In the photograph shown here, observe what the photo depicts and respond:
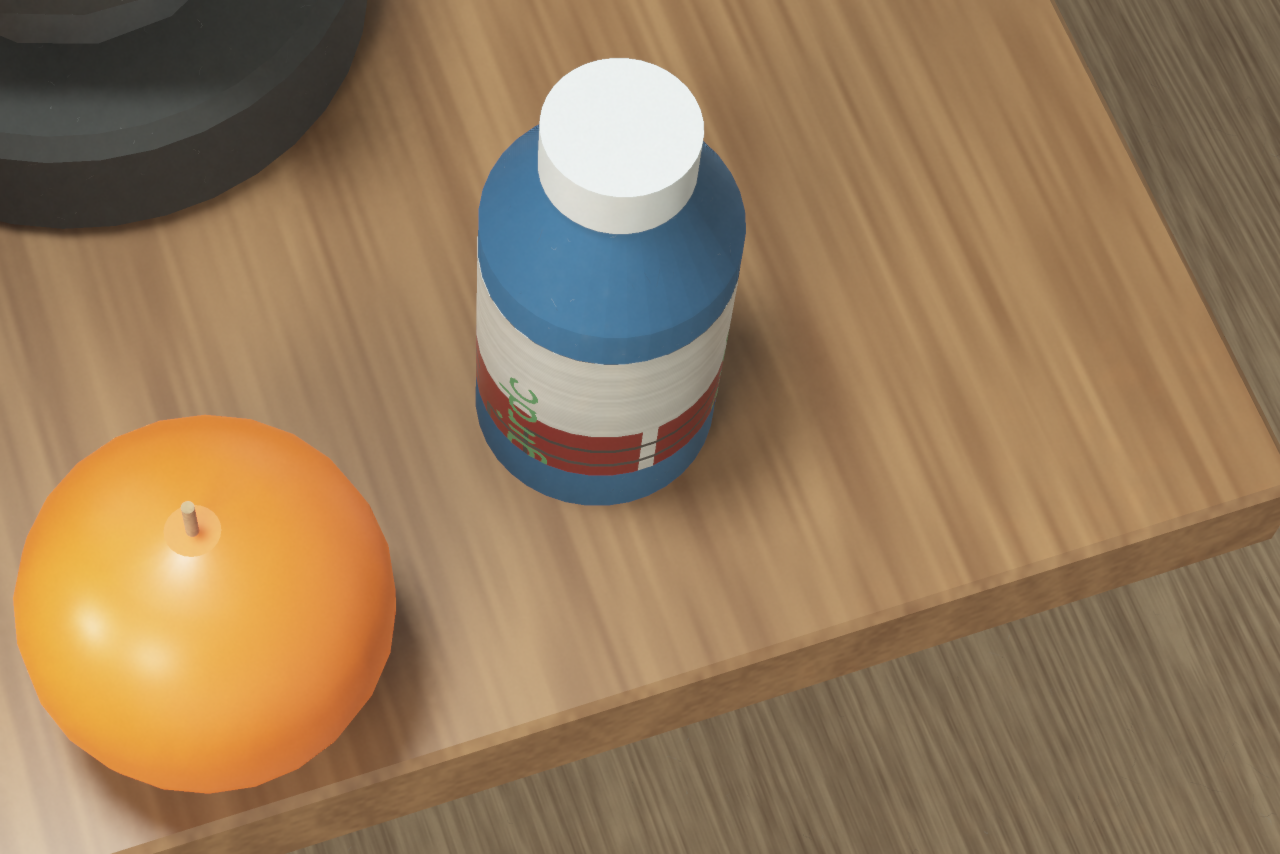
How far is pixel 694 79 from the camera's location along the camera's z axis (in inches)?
25.09

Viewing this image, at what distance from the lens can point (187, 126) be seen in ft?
1.92

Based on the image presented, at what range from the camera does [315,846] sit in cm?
140.2

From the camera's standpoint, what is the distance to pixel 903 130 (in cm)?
63.5

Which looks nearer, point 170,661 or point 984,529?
point 170,661

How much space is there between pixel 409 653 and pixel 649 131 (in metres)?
0.13

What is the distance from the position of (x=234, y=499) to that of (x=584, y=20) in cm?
18.2

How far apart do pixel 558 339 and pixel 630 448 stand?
0.05 metres

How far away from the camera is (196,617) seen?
0.50 m

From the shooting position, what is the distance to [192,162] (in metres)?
0.59

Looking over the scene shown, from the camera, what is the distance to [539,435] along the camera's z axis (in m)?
0.56

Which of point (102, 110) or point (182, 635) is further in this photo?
point (102, 110)

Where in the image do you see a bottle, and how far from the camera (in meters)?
[605,287], 0.514 meters

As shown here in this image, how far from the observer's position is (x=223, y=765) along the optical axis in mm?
514

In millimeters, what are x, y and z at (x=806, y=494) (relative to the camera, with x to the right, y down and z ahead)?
(36, 14, 591)

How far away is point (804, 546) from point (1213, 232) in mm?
1067

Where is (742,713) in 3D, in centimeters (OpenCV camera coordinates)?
(5.4, 15.1, 144.9)

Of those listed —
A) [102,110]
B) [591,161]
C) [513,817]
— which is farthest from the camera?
[513,817]
